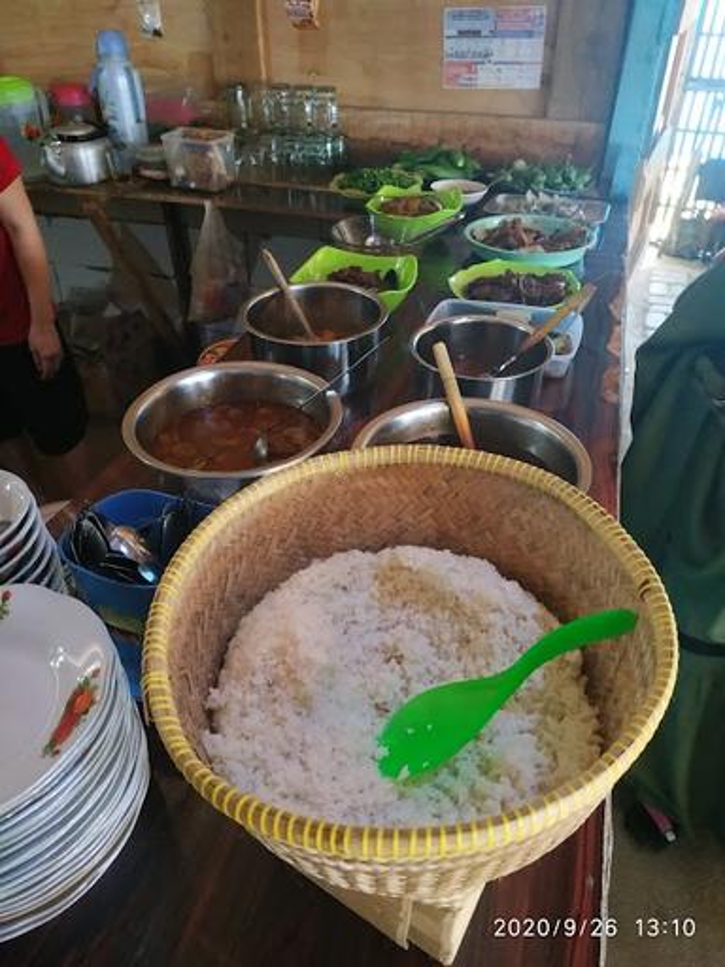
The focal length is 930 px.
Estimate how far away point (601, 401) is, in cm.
126.7
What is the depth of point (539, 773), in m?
0.72
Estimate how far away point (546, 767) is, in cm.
72.4
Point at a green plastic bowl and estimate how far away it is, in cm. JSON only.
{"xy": [499, 271], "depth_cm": 149.3}
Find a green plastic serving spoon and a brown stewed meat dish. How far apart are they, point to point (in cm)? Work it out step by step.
Green plastic serving spoon: pixel (478, 699), depth ≈ 69.4 cm
Brown stewed meat dish: pixel (233, 435), depth ≈ 108.3 cm
Offset in the image plane ≈ 32.2 cm
Depth offset = 108.3 − 69.4 = 38.9 cm
Total distance = √(offset in the image plane² + depth offset²) = √(32.2² + 38.9²) = 50.5 cm
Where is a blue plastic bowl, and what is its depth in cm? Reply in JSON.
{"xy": [108, 590], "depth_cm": 87.0}
